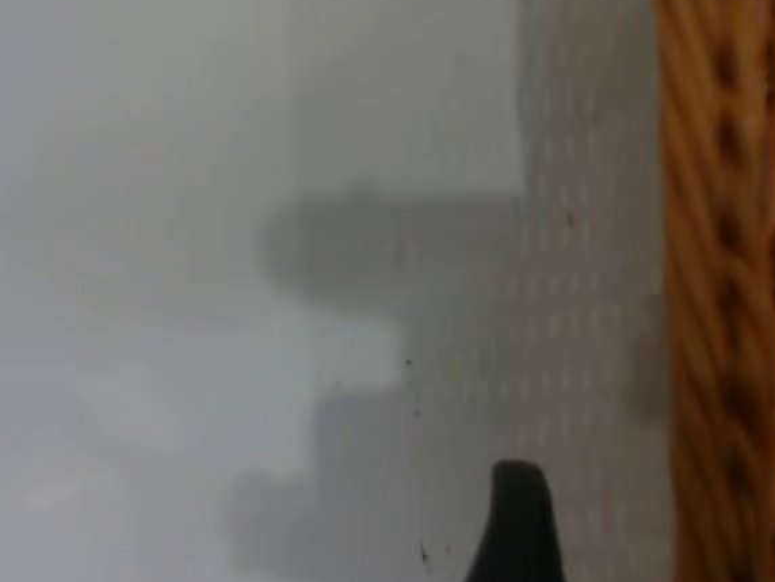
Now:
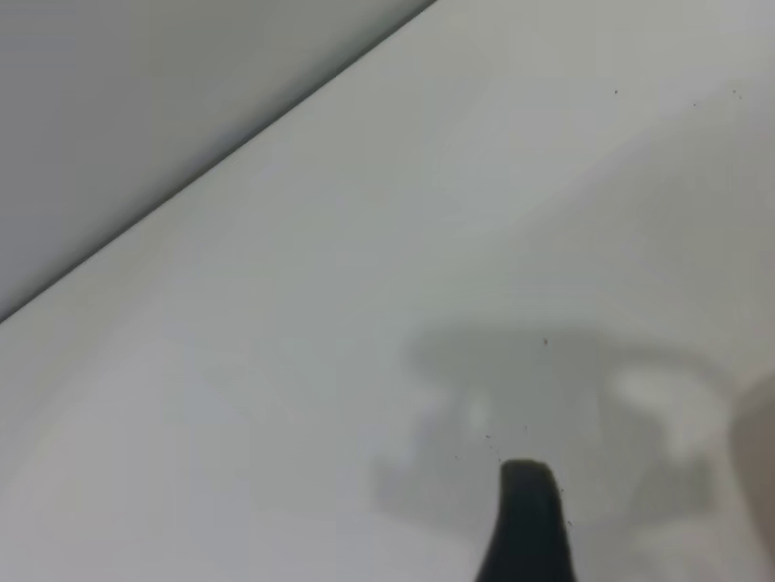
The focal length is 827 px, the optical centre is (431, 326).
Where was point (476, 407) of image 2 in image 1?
[404, 280]
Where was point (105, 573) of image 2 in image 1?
out of view
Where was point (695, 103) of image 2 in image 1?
out of view
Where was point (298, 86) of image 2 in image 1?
out of view
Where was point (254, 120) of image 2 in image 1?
out of view
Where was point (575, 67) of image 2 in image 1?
out of view
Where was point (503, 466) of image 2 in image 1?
[420, 400]
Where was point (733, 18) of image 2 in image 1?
out of view
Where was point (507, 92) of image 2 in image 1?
out of view
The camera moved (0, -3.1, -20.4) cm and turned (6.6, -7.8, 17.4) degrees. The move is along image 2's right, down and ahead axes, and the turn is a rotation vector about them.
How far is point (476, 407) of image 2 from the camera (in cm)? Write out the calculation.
Same point in image 1: (404, 280)
Lens distortion: small
With the camera's turn undone = (404, 280) rotated by (-6.6, 7.8, -17.4) degrees = (517, 367)
Shift in x = 517 − 476 = 41 px
Pixels from centre = 517 − 431 = 86 px
Depth = (focal length × move right − pixels from centre × move ahead) / shift = (827 × 0 − 86 × (-20.4)) / 41 = (0 − (-1754.4)) / 41 = 1754.4 / 41 = 42.8 cm
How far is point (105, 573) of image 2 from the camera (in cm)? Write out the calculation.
Same point in image 1: out of view, so can't triangulate
Depth ≈ 44.2 cm
